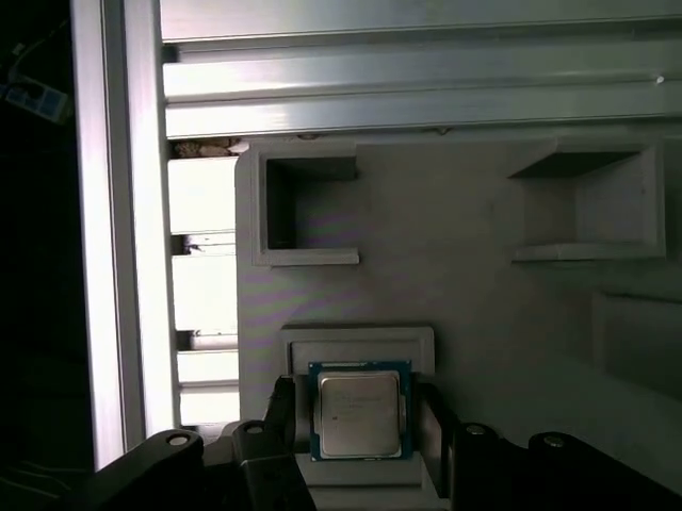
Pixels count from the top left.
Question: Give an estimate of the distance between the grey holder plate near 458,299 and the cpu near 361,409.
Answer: 5.7 cm.

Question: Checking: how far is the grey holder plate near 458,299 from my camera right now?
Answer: 16.6 cm.

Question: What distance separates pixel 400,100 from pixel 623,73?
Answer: 9.3 cm.

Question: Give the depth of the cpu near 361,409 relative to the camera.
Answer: 15.2 cm.

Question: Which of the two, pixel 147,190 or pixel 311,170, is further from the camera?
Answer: Pixel 147,190.

